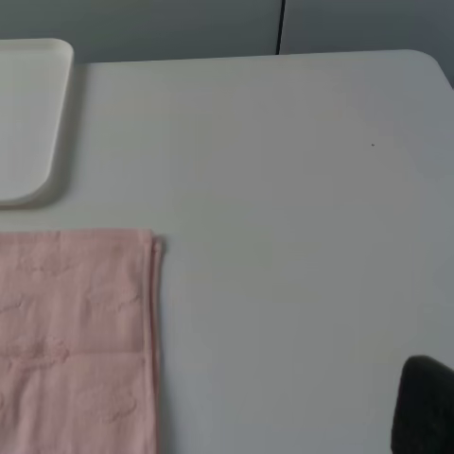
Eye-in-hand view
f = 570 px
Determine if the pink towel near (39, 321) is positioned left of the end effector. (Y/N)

Y

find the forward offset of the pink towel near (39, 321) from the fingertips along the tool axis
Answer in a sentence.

The along-axis distance from the fingertips to the pink towel near (39, 321) works out to 9.9in.

